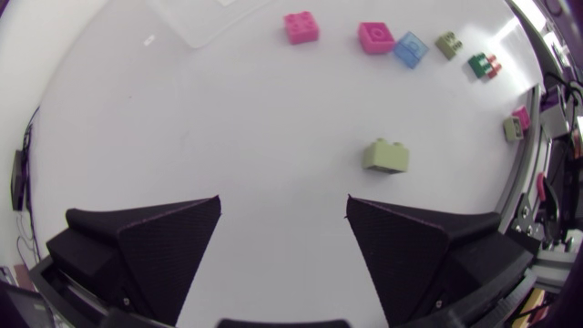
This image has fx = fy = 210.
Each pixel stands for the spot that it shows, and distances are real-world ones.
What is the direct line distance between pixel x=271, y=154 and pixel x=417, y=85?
approx 176 millimeters

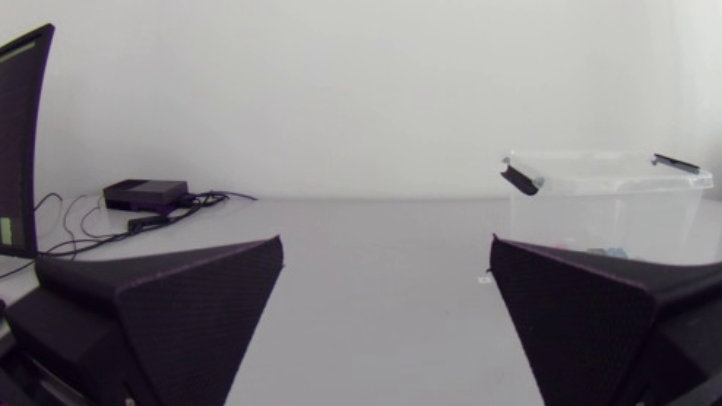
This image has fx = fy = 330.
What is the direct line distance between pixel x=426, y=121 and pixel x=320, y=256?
approx 411 millimeters

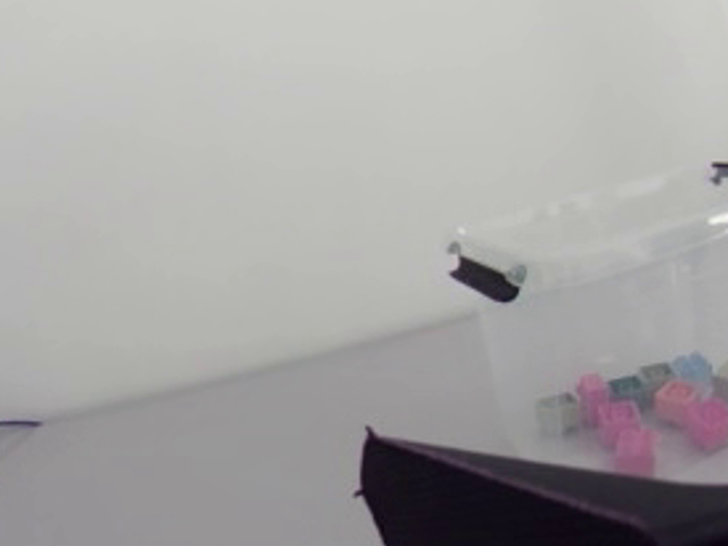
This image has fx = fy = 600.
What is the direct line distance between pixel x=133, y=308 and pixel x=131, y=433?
approx 176 millimeters

